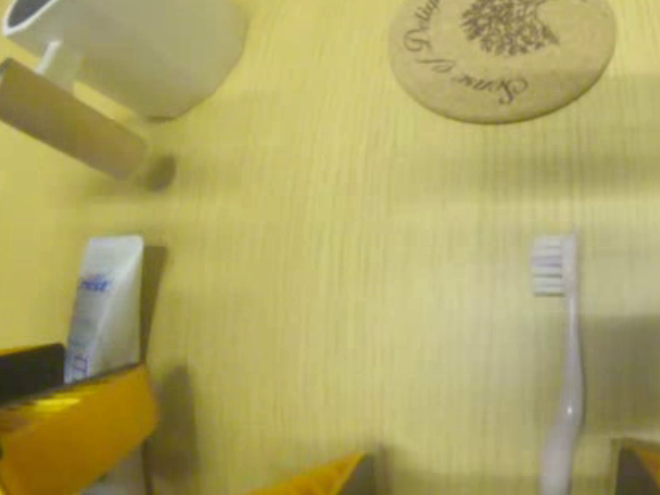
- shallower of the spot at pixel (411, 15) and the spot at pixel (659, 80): The spot at pixel (659, 80)
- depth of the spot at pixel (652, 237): 14 centimeters
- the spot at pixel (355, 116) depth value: 19 centimeters
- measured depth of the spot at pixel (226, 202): 21 centimeters
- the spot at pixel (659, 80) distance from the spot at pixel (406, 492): 19 centimeters
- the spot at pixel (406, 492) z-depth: 15 centimeters
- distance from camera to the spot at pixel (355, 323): 17 centimeters
